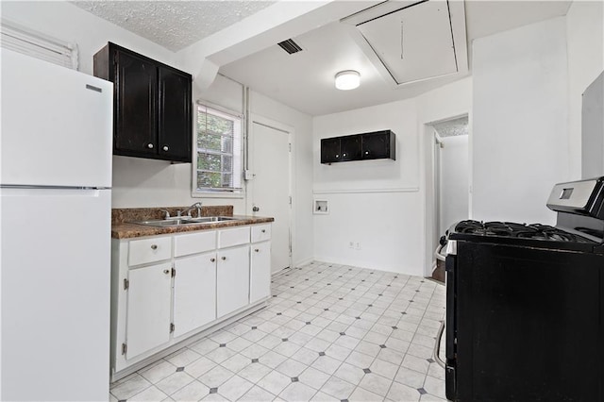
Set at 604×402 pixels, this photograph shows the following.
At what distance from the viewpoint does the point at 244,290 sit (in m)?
2.54

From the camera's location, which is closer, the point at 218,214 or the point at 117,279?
the point at 117,279

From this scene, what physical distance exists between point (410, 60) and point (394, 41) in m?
0.45

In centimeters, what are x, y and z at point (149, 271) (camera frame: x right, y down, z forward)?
(-104, 48, 182)

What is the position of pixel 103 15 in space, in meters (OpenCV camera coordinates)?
(-1.56, -1.45, 2.09)

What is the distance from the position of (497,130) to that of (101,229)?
304 cm

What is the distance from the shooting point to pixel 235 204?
336 cm

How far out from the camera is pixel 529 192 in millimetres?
2186

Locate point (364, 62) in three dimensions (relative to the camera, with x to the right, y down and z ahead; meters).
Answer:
(0.68, -1.50, 2.88)

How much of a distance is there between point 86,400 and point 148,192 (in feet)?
5.17

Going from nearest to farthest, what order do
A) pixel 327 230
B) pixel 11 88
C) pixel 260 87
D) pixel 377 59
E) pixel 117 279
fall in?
pixel 11 88 < pixel 117 279 < pixel 377 59 < pixel 260 87 < pixel 327 230

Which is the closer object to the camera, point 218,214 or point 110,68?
point 110,68

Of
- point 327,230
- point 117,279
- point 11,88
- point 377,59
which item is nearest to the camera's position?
point 11,88

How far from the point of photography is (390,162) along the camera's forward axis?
13.6 ft

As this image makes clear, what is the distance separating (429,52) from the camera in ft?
8.48

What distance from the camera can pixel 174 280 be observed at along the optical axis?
196cm

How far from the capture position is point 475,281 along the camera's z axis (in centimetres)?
112

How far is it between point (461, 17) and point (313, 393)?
114 inches

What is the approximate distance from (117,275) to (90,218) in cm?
48

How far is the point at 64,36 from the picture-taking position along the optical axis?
1.94 metres

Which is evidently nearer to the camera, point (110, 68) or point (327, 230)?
point (110, 68)

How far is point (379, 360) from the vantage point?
1.92 m

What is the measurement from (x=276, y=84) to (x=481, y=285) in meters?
3.17
